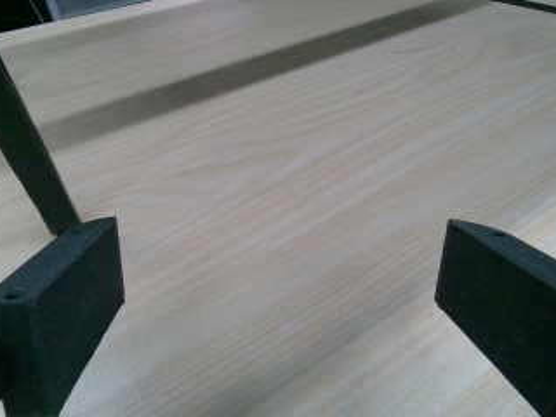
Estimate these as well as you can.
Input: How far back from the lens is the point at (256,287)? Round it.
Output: The range from the camera to the point at (256,287) is 16 centimeters.
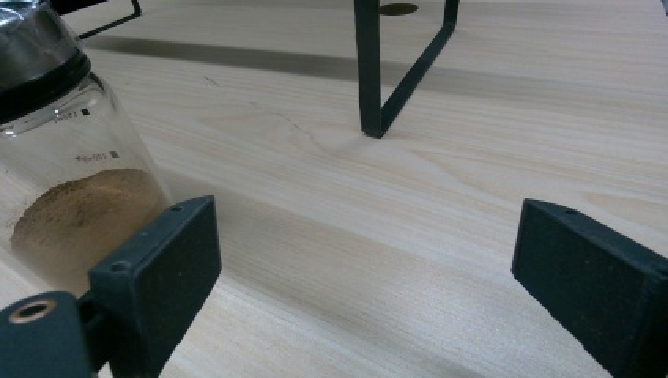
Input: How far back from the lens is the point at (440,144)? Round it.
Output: The range from the camera to the point at (440,144) is 19 centimeters.
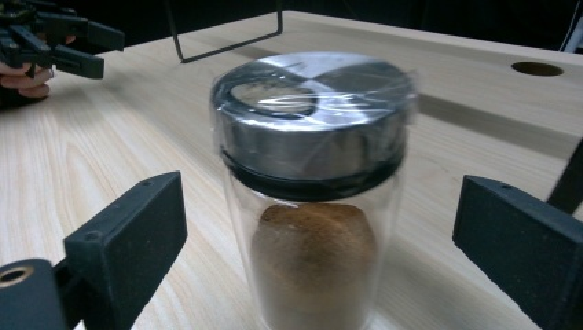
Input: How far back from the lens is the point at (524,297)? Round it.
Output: The range from the camera to the point at (524,297) is 7 centimeters.
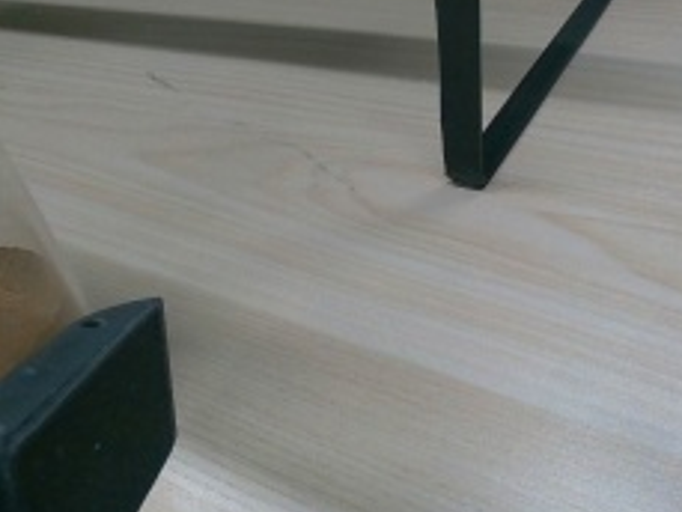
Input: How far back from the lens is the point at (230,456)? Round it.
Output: The range from the camera to the point at (230,456) is 14 centimeters.
